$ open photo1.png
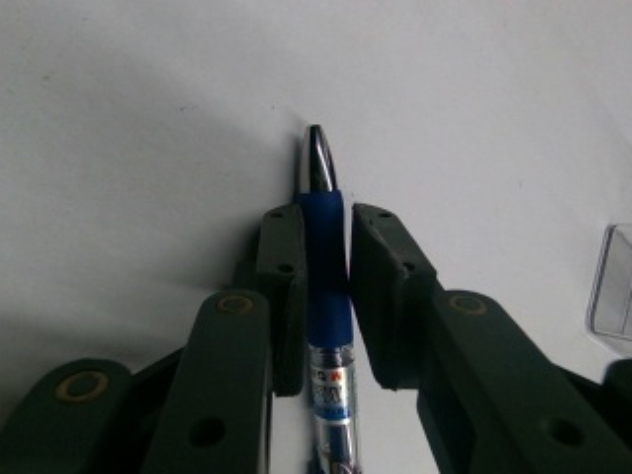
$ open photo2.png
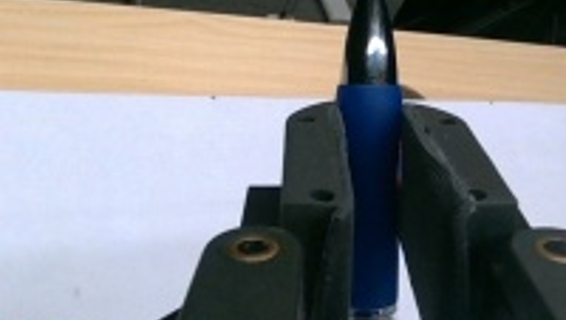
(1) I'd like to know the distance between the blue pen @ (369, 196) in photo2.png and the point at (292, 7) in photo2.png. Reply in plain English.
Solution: Looks like 150.7 centimeters.
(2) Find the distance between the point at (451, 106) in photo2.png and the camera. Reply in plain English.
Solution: It's 40.5 centimeters away.
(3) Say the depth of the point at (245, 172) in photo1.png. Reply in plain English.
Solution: Roughly 10.3 centimeters from the viewpoint.
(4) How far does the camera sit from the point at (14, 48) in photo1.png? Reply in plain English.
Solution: The depth is 7.4 centimeters.
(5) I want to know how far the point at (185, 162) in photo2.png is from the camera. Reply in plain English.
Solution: Estimated at 30.9 centimeters.
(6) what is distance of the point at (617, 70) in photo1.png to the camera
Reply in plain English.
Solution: 23.2 centimeters or so.
